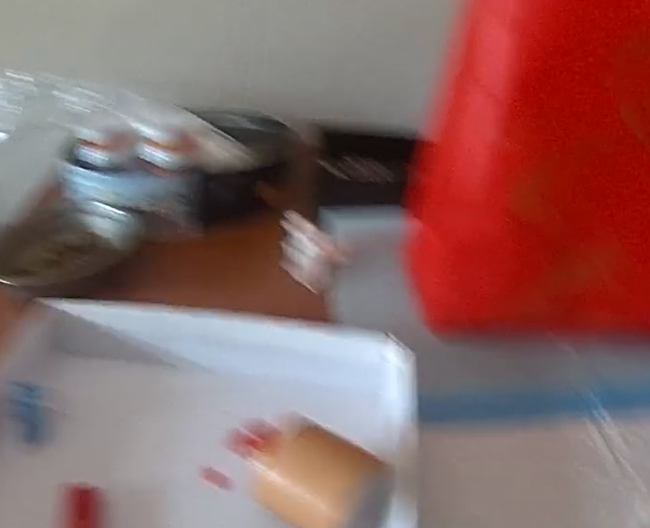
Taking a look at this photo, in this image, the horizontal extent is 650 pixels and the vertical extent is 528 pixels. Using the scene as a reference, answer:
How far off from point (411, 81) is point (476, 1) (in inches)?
16.25

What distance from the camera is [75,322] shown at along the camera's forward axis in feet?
1.19

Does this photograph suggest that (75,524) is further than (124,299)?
No

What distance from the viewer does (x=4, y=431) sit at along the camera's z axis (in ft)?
0.99

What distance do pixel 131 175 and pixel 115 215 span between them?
0.129 ft

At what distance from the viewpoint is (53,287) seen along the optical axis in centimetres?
41.0

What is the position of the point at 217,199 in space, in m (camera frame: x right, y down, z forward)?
(-0.103, -0.064, 0.534)

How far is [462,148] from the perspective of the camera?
1.204 ft

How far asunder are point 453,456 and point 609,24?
28.5 cm

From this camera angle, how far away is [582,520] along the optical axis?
27.4 cm

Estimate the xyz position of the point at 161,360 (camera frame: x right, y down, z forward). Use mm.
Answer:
(-112, 61, 368)

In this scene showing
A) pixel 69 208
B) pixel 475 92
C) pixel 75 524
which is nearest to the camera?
pixel 75 524

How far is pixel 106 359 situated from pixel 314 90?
0.51m

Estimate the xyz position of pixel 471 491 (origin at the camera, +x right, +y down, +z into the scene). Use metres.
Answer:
(0.082, 0.127, 0.292)

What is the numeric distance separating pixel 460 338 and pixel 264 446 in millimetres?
184

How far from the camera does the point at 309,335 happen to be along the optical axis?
0.35 m

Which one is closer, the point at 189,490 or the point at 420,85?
the point at 189,490

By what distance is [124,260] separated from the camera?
494 mm

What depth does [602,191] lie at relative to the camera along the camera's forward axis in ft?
1.15

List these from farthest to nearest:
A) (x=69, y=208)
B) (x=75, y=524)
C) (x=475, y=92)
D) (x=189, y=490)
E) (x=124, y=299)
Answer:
(x=69, y=208) → (x=124, y=299) → (x=475, y=92) → (x=189, y=490) → (x=75, y=524)

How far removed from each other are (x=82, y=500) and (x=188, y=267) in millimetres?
261

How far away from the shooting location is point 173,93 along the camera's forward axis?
28.92 inches

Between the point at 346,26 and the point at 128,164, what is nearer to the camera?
the point at 128,164
